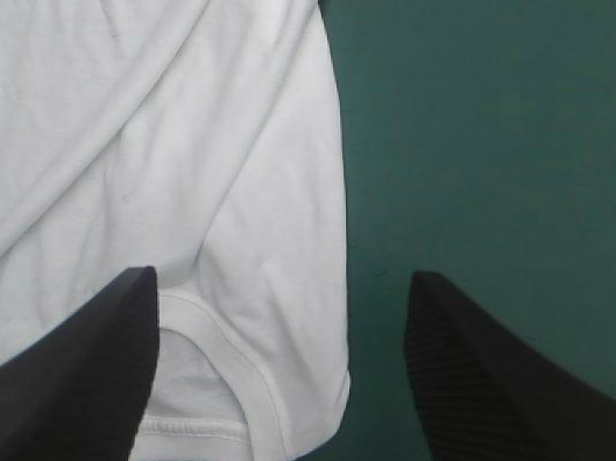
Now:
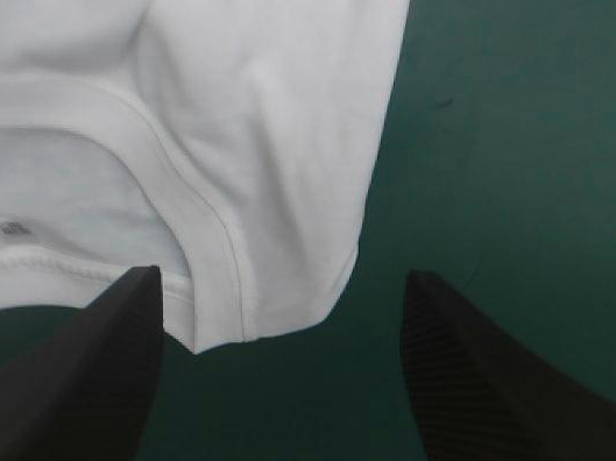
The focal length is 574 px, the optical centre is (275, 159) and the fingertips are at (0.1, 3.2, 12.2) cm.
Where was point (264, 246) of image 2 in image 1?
[289, 386]
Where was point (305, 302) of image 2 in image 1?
[321, 418]
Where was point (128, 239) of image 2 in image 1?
[203, 398]
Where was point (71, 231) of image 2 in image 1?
[165, 395]
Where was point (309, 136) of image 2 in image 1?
[303, 302]
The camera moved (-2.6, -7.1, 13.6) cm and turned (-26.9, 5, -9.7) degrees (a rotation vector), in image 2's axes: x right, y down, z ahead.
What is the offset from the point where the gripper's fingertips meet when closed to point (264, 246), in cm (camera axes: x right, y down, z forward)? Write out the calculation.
In image 1: (289, 386)
Lens distortion: small
Corrected for the turn = (289, 386) rotated by (26.9, -5, 9.7) degrees = (225, 102)
Shift in y = 102 - 246 = -144 px
Pixels from centre = 102 - 159 = -57 px
Depth = (focal length × move down - pixels from centre × move ahead) / shift = (574 × (-7.1) - (-57) × 13.6) / (-144) = (-4075.4 - (-775.2)) / (-144) = -3300.2 / (-144) = 22.9 cm
Right of the camera = (x - centre x) × depth / focal length = (264 - 275) × 22.9 / 574 = -0.4 cm
Down from the camera = (y - centre y) × depth / focal length = (246 - 159) × 22.9 / 574 = 3.5 cm
Offset = (right, down, depth) - fingertips = (-0.4, 3.5, 22.9) - (0.1, 3.2, 12.2) = (-0.5, 0.3, 10.7) cm
Between the fingers? no
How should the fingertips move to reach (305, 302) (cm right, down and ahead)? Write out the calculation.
In image 1: (321, 418)
Lens distortion: small
Corrected for the turn = (321, 418) rotated by (26.9, -5, 9.7) degrees = (250, 133)
Shift in y = 133 - 302 = -169 px
Pixels from centre = 133 - 159 = -26 px
Depth = (focal length × move down - pixels from centre × move ahead) / shift = (574 × (-7.1) - (-26) × 13.6) / (-169) = (-4075.4 - (-353.6)) / (-169) = -3721.8 / (-169) = 22.0 cm
Right of the camera = (x - centre x) × depth / focal length = (305 - 275) × 22.0 / 574 = 1.1 cm
Down from the camera = (y - centre y) × depth / focal length = (302 - 159) × 22.0 / 574 = 5.5 cm
Offset = (right, down, depth) - fingertips = (1.1, 5.5, 22.0) - (0.1, 3.2, 12.2) = (1.0, 2.3, 9.8) cm
Between the fingers? no
